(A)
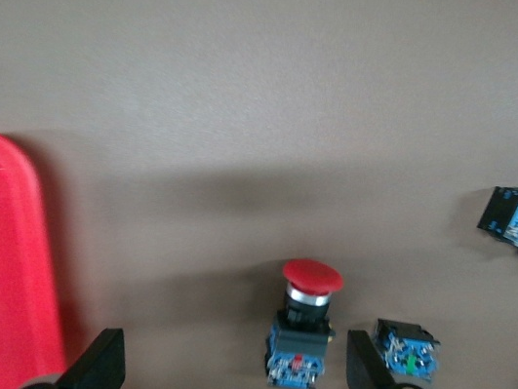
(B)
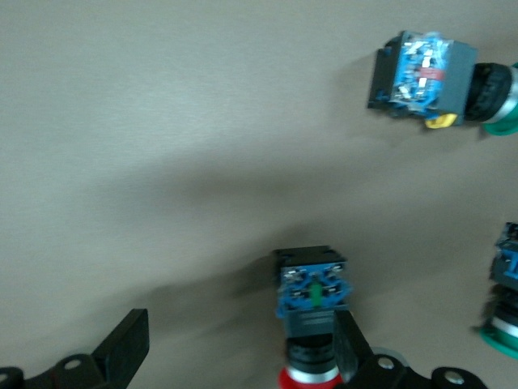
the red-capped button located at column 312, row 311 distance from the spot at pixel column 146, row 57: 15.3 cm
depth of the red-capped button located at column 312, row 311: 15.8 cm
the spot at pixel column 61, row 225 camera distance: 16.1 cm
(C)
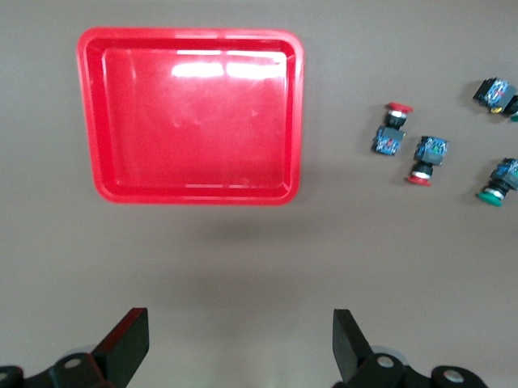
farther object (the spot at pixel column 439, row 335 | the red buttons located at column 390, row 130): the spot at pixel column 439, row 335
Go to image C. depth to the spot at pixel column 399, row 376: 9.7 cm
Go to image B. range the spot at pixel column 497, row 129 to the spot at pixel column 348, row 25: 10.0 cm
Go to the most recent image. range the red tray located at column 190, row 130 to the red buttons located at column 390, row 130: 31.6 cm
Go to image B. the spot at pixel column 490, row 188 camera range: 19.4 cm
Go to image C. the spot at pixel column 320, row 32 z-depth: 47.1 cm
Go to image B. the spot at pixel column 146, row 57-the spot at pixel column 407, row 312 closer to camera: the spot at pixel column 146, row 57
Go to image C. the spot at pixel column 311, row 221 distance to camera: 55.0 cm
